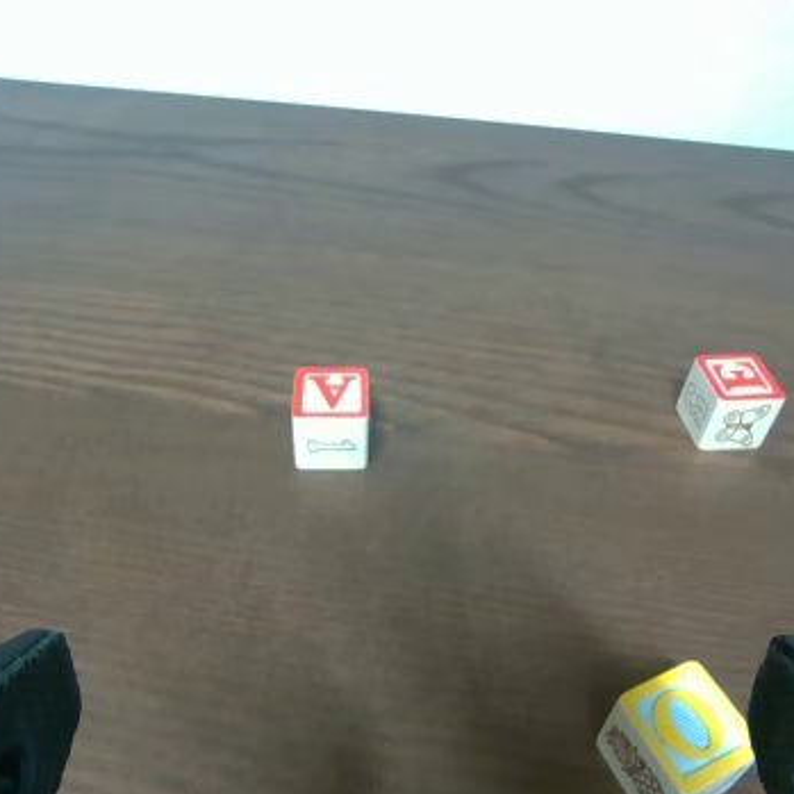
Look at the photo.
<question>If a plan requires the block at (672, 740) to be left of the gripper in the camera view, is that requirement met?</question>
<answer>no</answer>
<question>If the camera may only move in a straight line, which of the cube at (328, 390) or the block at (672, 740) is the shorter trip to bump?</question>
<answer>the block</answer>
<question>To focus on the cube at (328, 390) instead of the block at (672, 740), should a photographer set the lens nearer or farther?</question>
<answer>farther</answer>
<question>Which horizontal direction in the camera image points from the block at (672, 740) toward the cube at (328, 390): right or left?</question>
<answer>left</answer>
